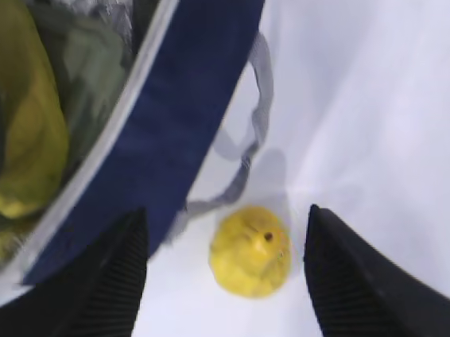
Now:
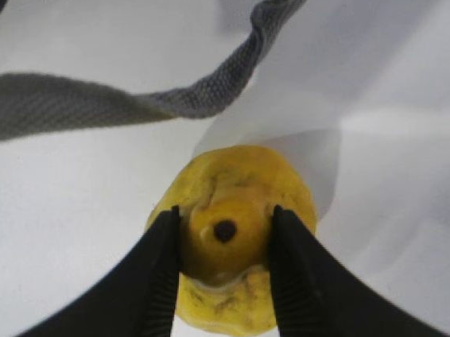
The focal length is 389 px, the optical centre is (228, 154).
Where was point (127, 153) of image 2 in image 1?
[219, 289]
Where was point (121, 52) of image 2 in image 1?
[204, 236]
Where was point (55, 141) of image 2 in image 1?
[178, 295]
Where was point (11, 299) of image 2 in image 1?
out of view
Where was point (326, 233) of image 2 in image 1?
hidden
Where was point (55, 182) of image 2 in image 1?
[182, 319]
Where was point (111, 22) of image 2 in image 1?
[195, 223]
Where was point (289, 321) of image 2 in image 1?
on the gripper
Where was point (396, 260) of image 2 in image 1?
hidden
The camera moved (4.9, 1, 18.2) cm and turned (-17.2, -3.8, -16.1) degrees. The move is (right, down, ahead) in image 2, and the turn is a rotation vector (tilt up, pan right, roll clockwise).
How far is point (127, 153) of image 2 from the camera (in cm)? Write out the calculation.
Same point in image 1: (219, 289)
Lens distortion: small
Without the rotation = (219, 289) rotated by (17.2, 3.8, 16.1) degrees = (225, 165)
Parallax in x = 225 − 127 = 98 px
Pixels from centre = 225 − 228 = -3 px
Depth = (focal length × move right − pixels from centre × move ahead) / parallax = (389 × 4.9 − (-3) × 18.2) / 98 = (1906.1 − (-54.6)) / 98 = 1960.7 / 98 = 20.0 cm
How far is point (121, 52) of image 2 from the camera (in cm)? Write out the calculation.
Same point in image 1: (204, 236)
Lens distortion: small
Without the rotation = (204, 236) rotated by (17.2, 3.8, 16.1) degrees = (225, 113)
Parallax in x = 225 − 121 = 104 px
Pixels from centre = 225 − 228 = -3 px
Depth = (focal length × move right − pixels from centre × move ahead) / parallax = (389 × 4.9 − (-3) × 18.2) / 104 = (1906.1 − (-54.6)) / 104 = 1960.7 / 104 = 18.9 cm
